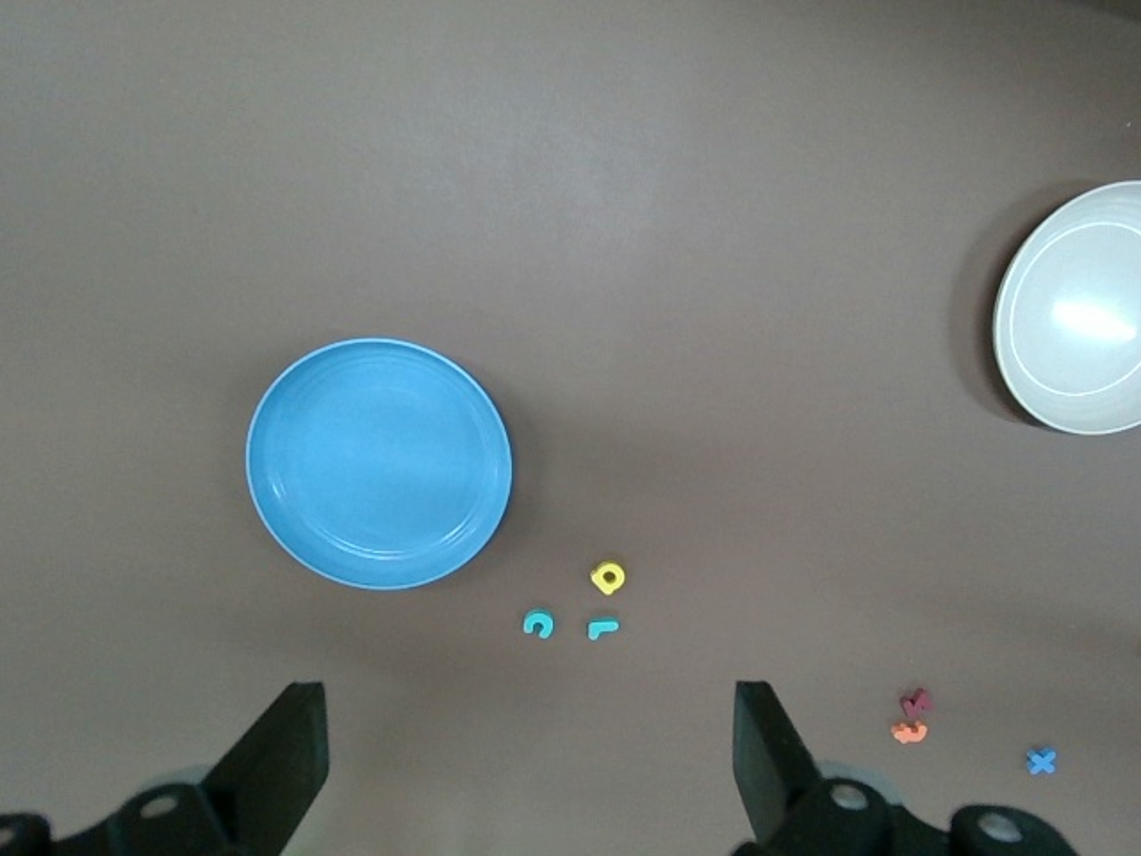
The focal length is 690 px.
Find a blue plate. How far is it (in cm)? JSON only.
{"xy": [378, 450], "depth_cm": 53.9}
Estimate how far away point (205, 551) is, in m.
0.554
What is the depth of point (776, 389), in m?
0.557
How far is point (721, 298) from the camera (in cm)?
53.6
